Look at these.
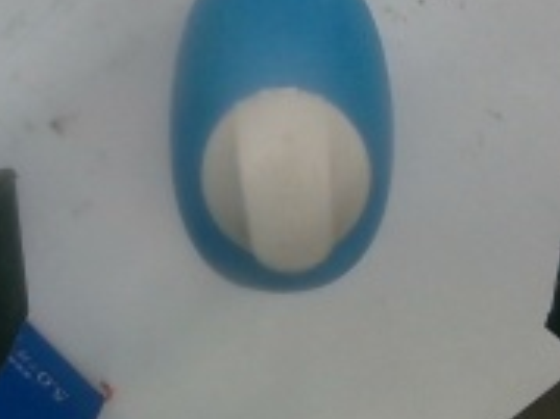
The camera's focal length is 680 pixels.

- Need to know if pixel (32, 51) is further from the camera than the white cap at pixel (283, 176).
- Yes.
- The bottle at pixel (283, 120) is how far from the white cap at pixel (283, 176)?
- Just about 1.1 cm.
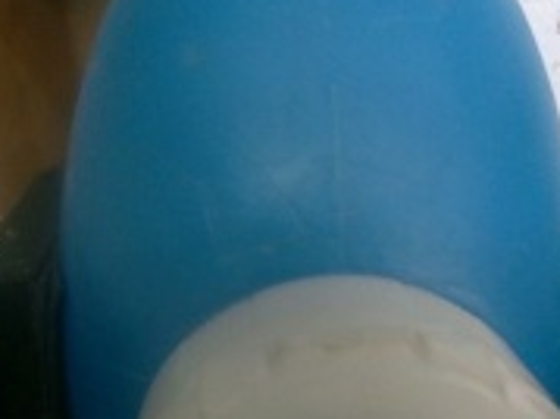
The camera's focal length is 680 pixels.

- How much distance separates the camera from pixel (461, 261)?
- Looks like 7.2 cm.
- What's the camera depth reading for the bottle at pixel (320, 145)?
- Close to 7.1 cm.
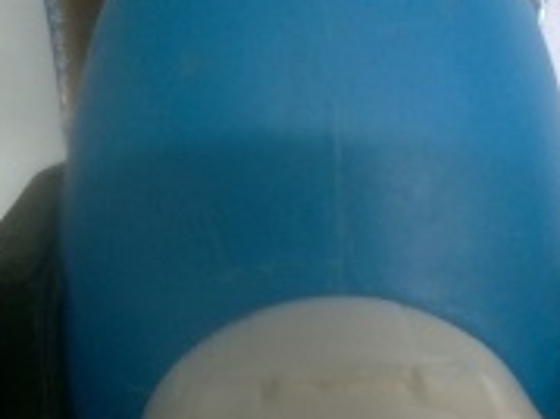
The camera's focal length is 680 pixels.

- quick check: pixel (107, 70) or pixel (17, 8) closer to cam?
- Pixel (107, 70) sits closer.
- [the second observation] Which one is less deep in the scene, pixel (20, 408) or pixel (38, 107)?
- It looks like pixel (20, 408) is nearer.
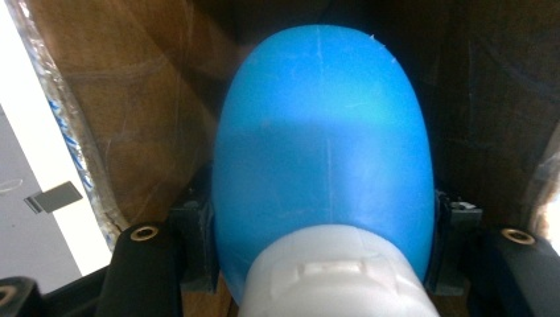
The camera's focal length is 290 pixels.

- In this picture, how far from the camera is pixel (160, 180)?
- Roughly 8.1 cm from the viewpoint.
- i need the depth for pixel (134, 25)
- 7.8 cm from the camera.
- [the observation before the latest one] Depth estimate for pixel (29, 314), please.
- Maybe 7.2 cm.
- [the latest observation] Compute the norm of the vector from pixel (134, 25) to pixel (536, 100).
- Somewhere around 9.9 cm.
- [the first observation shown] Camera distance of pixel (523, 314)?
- It's roughly 34.2 cm from the lens.
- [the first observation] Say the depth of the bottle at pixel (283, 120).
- The depth is 12.7 cm.
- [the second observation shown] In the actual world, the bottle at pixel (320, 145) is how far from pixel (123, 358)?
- That's roughly 3.1 cm.
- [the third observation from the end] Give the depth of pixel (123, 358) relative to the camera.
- 7.3 cm or so.
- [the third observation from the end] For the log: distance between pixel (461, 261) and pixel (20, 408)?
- Just about 5.0 cm.
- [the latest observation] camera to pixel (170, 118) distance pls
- Close to 9.6 cm.
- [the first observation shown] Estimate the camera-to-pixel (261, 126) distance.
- I'd say 12.7 cm.
